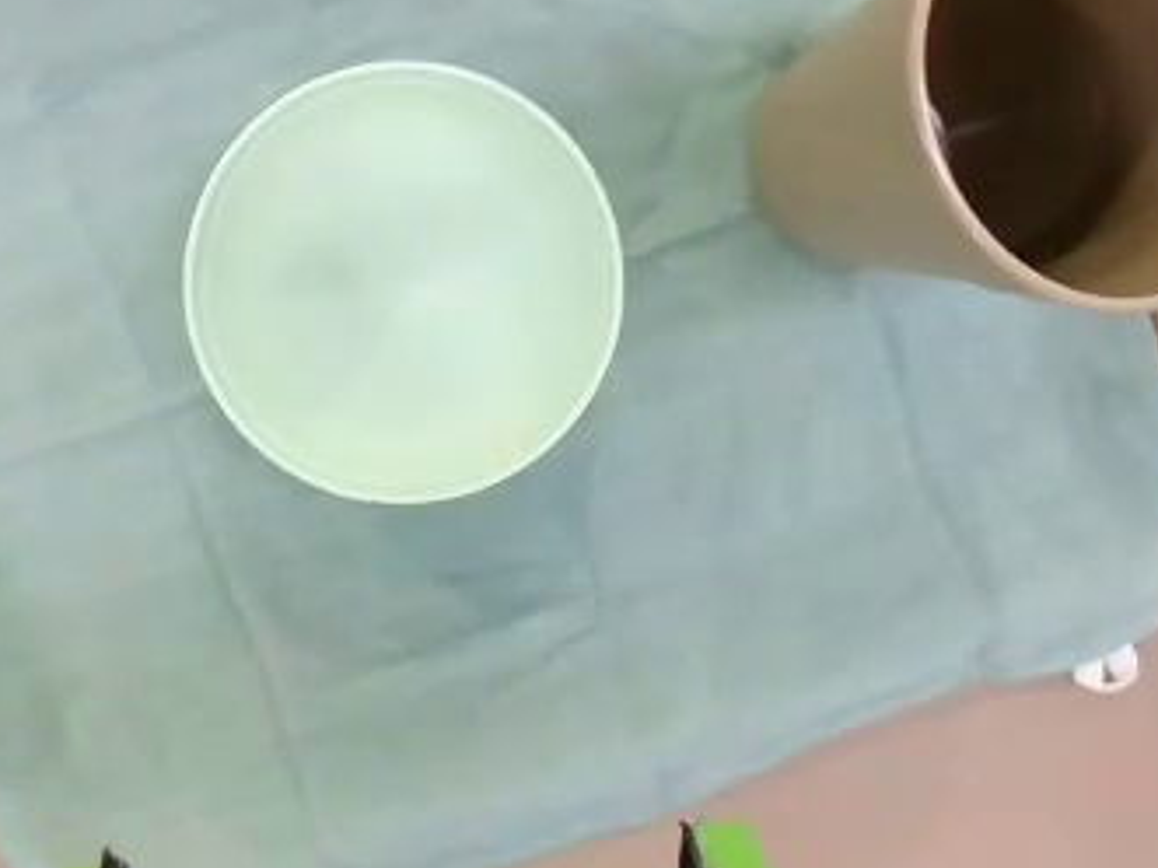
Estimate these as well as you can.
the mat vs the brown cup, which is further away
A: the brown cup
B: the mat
B: the mat
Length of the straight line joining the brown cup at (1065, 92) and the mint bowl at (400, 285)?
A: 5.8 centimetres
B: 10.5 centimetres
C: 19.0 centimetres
C: 19.0 centimetres
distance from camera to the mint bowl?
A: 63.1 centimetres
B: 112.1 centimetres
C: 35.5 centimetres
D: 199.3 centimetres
C: 35.5 centimetres
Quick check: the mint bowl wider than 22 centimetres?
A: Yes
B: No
B: No
